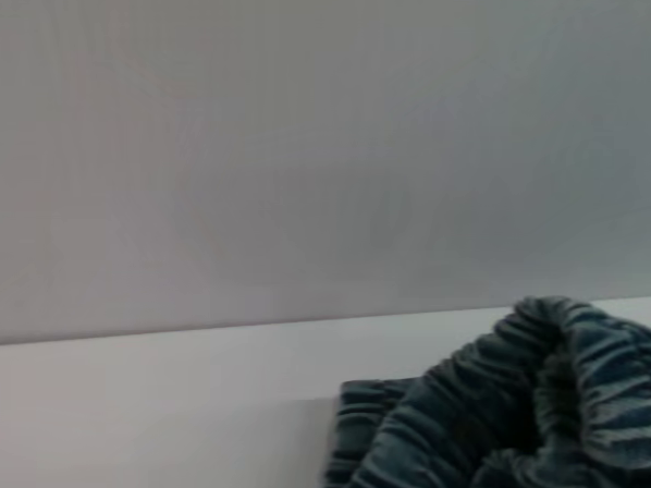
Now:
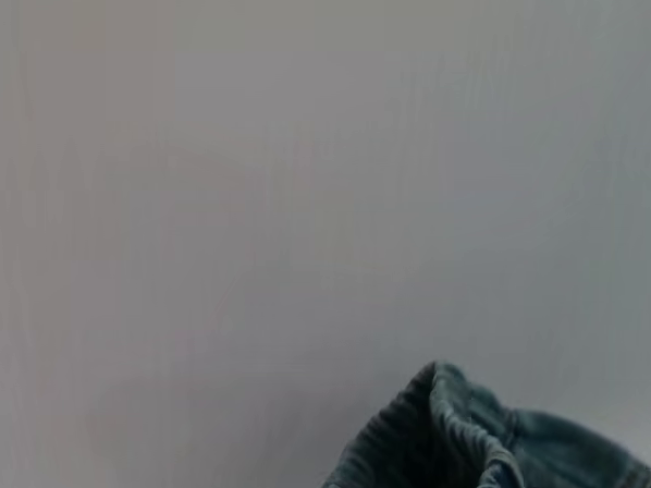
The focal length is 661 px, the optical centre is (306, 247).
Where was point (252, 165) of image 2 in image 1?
out of view
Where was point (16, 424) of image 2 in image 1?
[187, 140]
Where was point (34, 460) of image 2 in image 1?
[203, 188]
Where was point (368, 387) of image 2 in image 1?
[608, 142]
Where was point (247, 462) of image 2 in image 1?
[439, 221]
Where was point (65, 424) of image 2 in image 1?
[242, 147]
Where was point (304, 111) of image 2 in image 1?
out of view
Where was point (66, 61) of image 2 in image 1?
out of view
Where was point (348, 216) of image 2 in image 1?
out of view
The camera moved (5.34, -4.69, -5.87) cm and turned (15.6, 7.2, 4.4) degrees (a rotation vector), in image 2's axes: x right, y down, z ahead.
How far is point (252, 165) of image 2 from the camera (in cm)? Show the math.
Match in image 1: out of view, so can't triangulate
Depth by eye ~ 27.0 cm
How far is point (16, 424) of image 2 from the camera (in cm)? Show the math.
Match in image 1: (187, 140)
Lens distortion: small
Corrected for the turn = (187, 140) rotated by (-15.6, -7.2, -4.4) degrees = (98, 334)
Parallax in y = 334 - 424 = -90 px
Pixels from centre = 334 - 247 = 87 px
Depth = (focal length * move down - pixels from centre * move ahead) / parallax = (661 * (-4.69) - 87 * (-5.87)) / (-90) = (-3100.09 - (-510.69)) / (-90) = -2589.4 / (-90) = 28.8 cm
